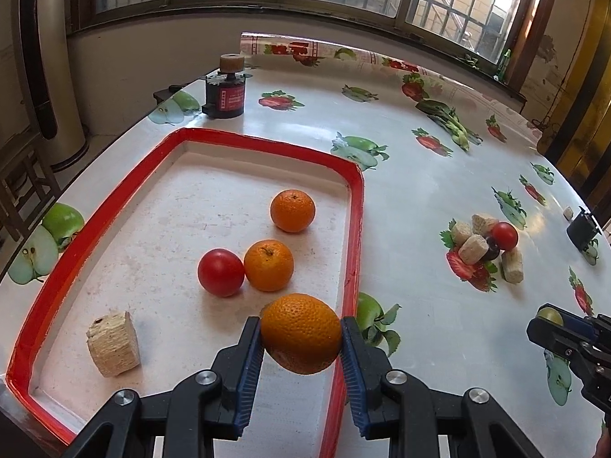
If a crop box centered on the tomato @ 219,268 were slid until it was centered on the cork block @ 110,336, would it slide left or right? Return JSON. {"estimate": "left"}
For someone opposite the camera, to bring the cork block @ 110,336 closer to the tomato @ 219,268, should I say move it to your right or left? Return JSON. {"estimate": "left"}
